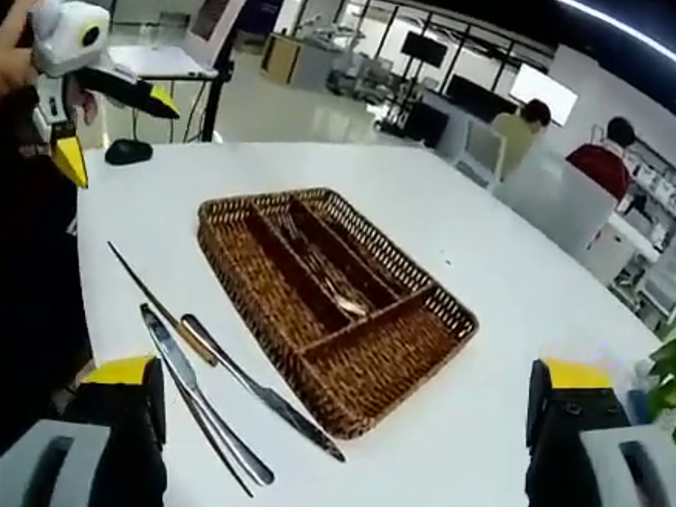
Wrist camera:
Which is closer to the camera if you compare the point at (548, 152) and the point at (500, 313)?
the point at (500, 313)
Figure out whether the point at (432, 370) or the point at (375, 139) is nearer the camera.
the point at (432, 370)
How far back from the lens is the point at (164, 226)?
roughly 43.6 centimeters
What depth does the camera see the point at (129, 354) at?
roughly 27.8 centimeters
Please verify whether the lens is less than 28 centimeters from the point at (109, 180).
no
